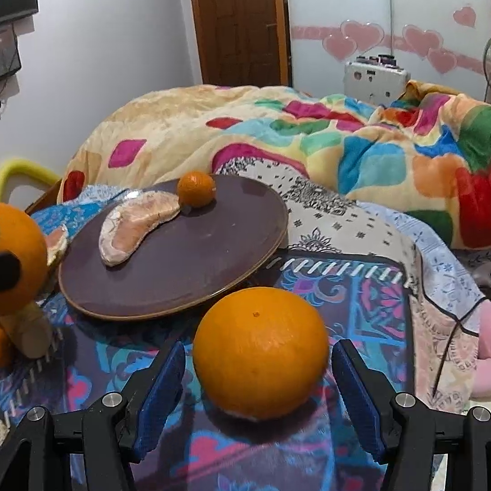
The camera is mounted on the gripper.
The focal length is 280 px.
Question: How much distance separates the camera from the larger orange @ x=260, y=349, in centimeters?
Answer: 10.0

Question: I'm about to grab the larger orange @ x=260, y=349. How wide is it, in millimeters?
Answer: 56

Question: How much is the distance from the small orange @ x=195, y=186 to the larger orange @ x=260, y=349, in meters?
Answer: 0.186

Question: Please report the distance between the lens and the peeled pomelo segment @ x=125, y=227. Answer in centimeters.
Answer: 21.7

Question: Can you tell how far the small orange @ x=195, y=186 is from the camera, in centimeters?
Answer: 24.0

